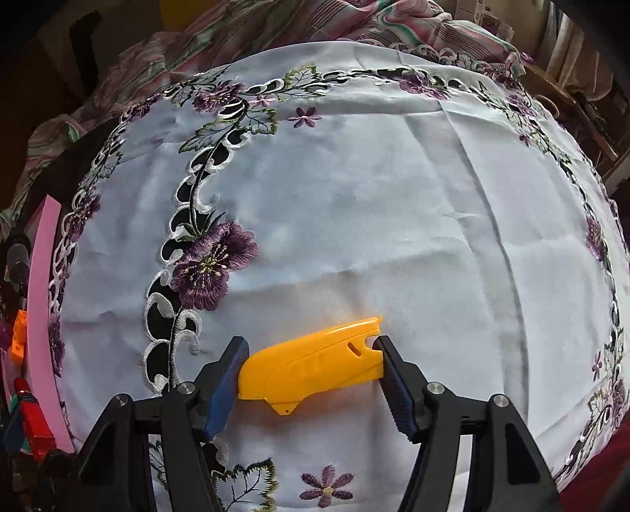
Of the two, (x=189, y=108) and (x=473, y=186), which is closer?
(x=473, y=186)

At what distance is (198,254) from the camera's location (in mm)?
143

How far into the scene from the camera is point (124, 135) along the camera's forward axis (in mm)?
210

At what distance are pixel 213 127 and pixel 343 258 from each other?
180 millimetres

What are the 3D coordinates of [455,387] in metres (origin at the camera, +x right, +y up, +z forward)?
(0.081, -0.062, 0.107)

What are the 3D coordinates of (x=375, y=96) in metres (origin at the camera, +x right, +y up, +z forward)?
(0.065, 0.177, 0.184)

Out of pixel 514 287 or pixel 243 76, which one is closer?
pixel 514 287

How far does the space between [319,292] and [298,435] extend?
7.9 cm

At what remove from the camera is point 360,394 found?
4.39 inches

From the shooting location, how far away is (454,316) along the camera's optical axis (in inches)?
4.76

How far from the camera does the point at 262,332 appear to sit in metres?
0.126

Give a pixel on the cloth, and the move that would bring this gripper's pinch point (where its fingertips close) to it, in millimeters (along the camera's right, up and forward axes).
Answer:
(374,221), offset (39, 70, 15)

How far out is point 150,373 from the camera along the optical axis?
0.119 m

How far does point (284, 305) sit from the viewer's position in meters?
0.131

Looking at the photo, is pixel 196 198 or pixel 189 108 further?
pixel 189 108

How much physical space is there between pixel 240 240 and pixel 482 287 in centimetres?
15.6

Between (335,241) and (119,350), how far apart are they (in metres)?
0.165

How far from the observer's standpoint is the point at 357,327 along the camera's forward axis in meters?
0.106
